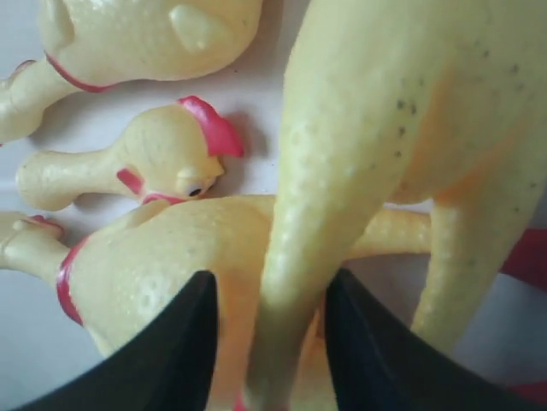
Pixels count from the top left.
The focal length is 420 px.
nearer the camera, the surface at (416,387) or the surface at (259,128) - the surface at (416,387)
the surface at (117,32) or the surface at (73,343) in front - the surface at (117,32)
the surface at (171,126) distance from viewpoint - 0.213m
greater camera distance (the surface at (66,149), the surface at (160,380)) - the surface at (66,149)
